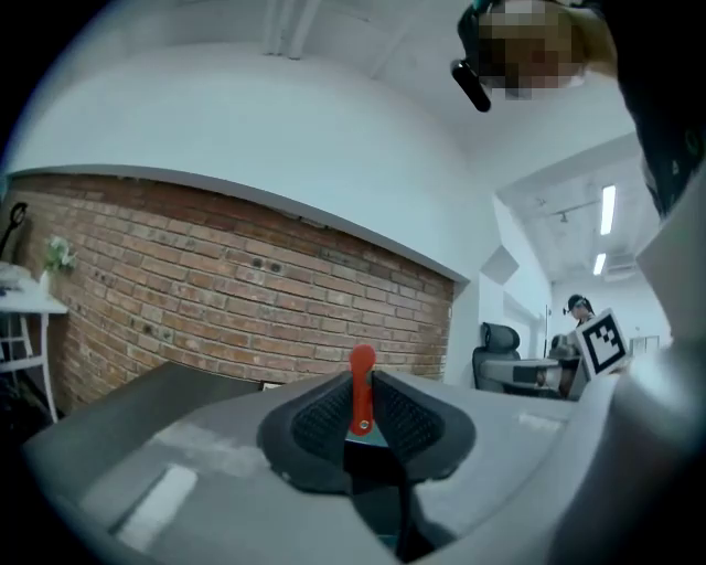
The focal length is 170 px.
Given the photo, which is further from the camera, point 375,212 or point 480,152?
point 480,152

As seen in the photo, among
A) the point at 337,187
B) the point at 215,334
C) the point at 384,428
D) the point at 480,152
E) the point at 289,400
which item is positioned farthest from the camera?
the point at 480,152

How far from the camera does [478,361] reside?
0.688m

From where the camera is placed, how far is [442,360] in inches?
36.59

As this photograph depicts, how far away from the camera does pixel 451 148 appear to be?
1119mm

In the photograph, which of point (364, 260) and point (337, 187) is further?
point (364, 260)

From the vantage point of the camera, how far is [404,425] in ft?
0.216

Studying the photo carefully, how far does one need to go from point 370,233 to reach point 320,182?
0.284 meters

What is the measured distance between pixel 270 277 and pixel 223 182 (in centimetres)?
40.0

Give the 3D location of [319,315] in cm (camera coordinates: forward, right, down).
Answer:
(65.3, -15.0, 11.2)

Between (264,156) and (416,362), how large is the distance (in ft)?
3.906

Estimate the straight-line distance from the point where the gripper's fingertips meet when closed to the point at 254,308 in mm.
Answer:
586

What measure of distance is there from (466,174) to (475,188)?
0.965 feet

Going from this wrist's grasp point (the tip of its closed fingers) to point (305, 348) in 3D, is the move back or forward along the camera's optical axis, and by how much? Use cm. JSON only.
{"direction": "forward", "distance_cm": 50.1}

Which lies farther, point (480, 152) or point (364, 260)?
point (480, 152)

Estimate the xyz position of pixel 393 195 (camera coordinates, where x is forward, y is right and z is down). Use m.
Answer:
(0.714, 0.172, -0.431)

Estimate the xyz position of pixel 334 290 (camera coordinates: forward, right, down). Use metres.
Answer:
(0.692, -0.092, 0.015)

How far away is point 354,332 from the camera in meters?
0.708

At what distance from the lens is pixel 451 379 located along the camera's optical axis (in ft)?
2.840

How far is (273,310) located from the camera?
1.904 ft

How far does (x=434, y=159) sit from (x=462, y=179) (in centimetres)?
34.2

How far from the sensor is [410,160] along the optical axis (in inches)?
32.08

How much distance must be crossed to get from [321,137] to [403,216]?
53.3 centimetres

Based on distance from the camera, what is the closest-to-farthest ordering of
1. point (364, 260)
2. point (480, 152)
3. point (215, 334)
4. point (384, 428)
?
point (384, 428), point (215, 334), point (364, 260), point (480, 152)

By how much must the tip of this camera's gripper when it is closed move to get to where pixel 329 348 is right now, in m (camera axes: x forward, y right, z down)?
(0.542, -0.120, 0.196)

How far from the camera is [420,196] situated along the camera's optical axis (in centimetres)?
79.8

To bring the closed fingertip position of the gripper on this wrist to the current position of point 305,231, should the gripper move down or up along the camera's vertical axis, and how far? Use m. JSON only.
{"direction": "up", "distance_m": 0.291}
